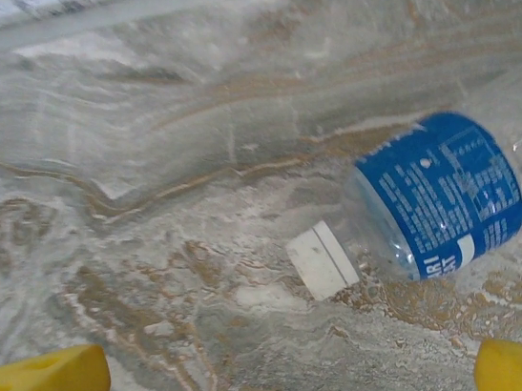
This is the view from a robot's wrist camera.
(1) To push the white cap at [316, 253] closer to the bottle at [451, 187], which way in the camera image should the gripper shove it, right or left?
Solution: right
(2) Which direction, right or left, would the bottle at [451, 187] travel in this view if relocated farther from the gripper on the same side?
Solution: right
